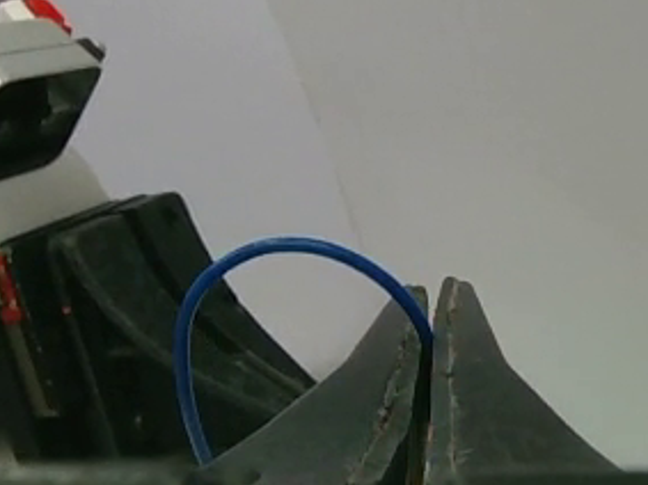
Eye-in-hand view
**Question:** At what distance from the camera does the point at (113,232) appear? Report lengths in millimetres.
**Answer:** 281 millimetres

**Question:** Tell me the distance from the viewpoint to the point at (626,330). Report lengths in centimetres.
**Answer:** 48.1 centimetres

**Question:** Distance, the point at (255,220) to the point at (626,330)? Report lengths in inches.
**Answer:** 18.0 inches

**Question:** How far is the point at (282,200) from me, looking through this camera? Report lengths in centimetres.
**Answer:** 87.7 centimetres

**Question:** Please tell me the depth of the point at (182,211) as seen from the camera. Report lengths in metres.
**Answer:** 0.300 metres

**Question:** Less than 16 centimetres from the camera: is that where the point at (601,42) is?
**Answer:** No

